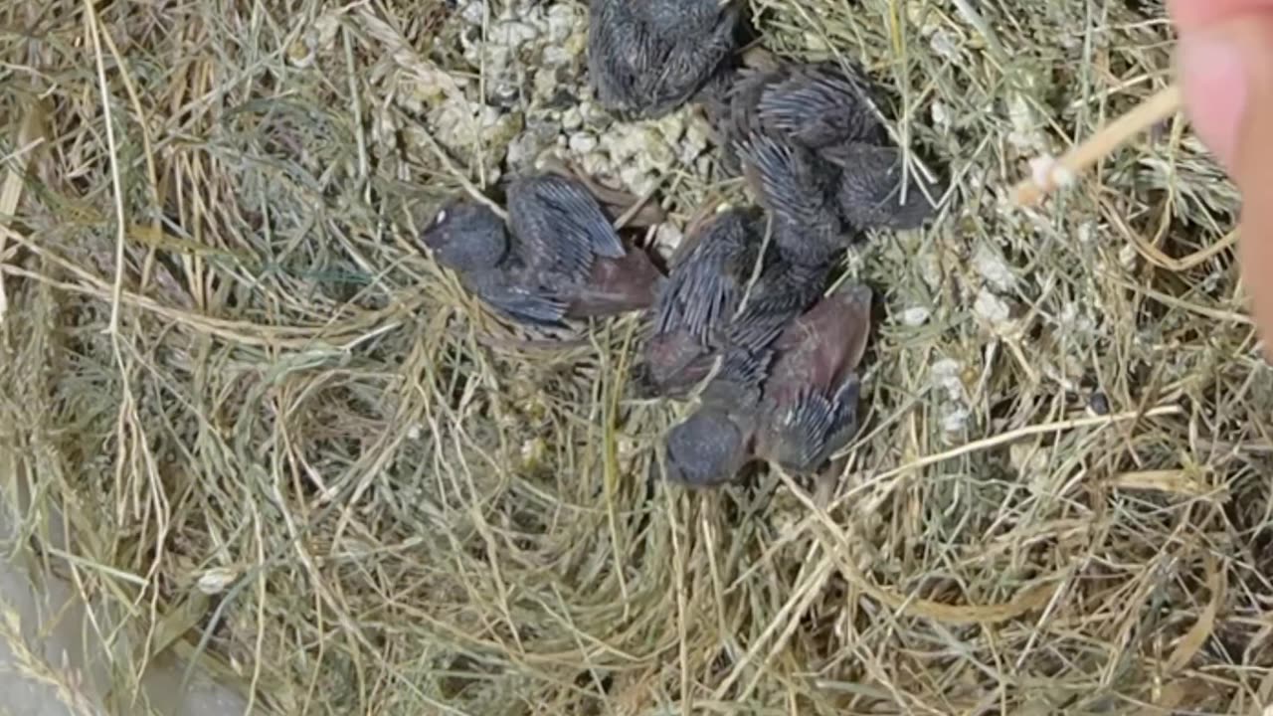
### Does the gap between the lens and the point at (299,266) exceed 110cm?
no

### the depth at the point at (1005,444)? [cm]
It's roughly 45.7cm from the lens.

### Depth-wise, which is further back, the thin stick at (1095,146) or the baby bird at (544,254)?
The baby bird, by depth.

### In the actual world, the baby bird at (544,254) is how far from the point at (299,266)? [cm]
5.5cm or so.

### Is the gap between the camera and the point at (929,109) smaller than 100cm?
yes

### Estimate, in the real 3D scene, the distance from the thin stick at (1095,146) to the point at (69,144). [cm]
Roughly 24.6cm.

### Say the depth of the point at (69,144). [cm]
Roughly 48.8cm.

